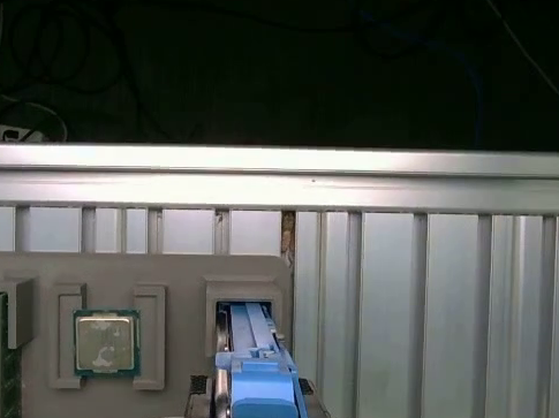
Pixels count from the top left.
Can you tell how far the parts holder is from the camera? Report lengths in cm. 26.4 cm.
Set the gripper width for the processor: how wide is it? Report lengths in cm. 3.7 cm.
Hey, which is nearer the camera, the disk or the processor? The disk.
